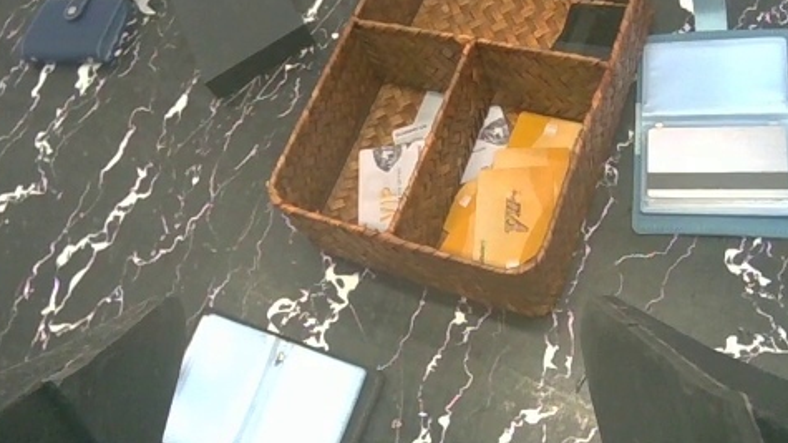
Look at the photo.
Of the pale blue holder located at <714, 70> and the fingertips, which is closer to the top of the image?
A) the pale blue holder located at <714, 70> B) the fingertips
A
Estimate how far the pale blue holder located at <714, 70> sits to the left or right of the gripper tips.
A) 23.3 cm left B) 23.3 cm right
B
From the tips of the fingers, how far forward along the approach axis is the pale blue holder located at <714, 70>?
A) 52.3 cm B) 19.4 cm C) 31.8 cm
C
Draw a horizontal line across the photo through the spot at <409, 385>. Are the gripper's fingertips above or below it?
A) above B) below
A
